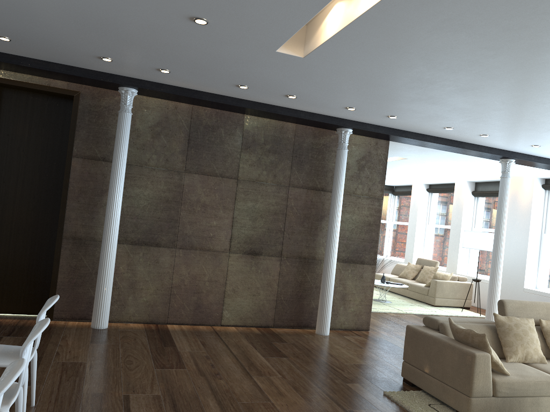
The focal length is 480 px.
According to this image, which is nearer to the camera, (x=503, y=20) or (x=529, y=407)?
(x=503, y=20)

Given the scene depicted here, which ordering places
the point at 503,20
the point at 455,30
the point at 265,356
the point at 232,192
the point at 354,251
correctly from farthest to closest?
the point at 354,251, the point at 232,192, the point at 265,356, the point at 455,30, the point at 503,20

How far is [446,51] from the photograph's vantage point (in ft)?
12.4

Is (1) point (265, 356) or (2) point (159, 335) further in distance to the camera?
(2) point (159, 335)

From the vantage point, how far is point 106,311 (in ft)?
18.6

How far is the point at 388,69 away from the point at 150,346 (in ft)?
12.3

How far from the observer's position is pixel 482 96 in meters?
4.82

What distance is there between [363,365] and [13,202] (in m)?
4.61

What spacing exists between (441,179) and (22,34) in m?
10.2

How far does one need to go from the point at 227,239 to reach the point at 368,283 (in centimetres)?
228

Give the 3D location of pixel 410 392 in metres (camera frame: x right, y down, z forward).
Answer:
(1.30, 1.79, 4.55)

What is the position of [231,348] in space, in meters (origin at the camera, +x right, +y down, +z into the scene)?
(-0.50, 1.63, 5.42)

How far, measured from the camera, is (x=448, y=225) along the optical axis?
1285cm

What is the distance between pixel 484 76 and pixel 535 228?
6.98 m

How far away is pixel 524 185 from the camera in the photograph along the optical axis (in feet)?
33.4

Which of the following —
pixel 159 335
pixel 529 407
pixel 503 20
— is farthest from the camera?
pixel 159 335

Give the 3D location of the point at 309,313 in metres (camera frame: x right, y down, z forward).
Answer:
(0.49, 1.54, 6.85)

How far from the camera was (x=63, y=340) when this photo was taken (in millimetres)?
5024

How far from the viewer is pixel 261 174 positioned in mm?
6592

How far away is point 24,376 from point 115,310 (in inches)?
135

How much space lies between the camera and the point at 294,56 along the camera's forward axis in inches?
168

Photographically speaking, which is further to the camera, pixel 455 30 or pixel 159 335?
pixel 159 335

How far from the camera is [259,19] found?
3553mm
